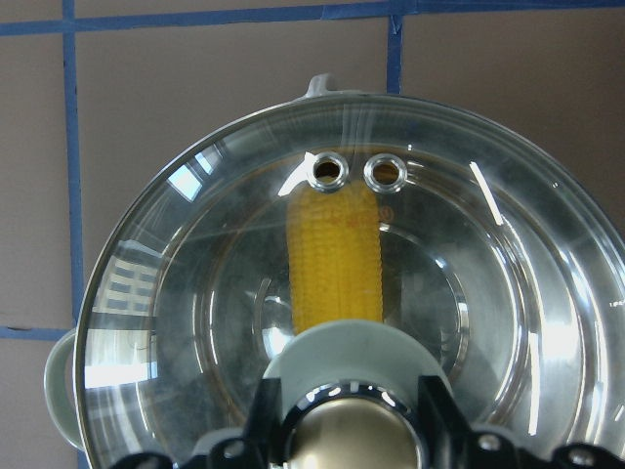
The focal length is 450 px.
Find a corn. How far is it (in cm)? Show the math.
Location: (333, 234)
Edges: (289, 259), (380, 253)
Size in the image = √((380 − 289)² + (259 − 253)²) = 91 px
Physical size ≈ 4.7 cm
Distance from the camera = focal length × physical size / size in the image = 450 × 4.7 / 91 = 23.2 cm
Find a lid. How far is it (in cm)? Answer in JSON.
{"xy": [408, 214], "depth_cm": 24.0}
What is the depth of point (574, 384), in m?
0.196
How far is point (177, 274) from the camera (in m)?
0.217
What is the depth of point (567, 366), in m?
0.198
